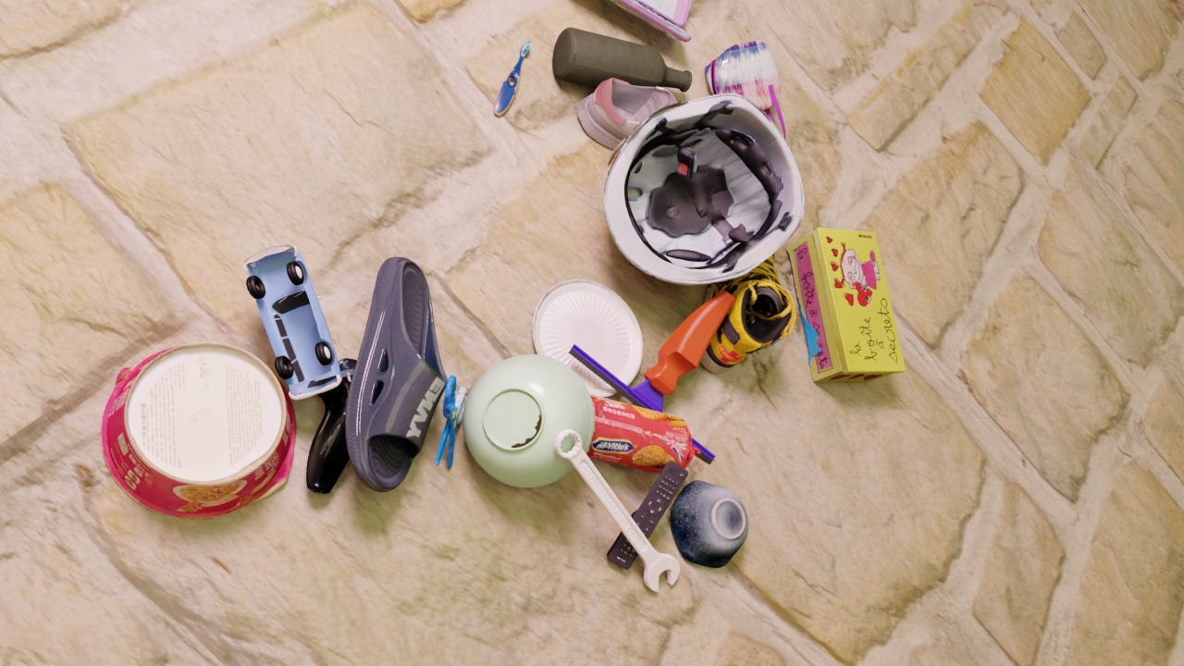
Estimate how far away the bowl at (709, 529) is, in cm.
105.4
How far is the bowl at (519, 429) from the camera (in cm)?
92.4
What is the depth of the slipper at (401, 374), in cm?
90.1
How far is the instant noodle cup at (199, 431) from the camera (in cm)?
81.3
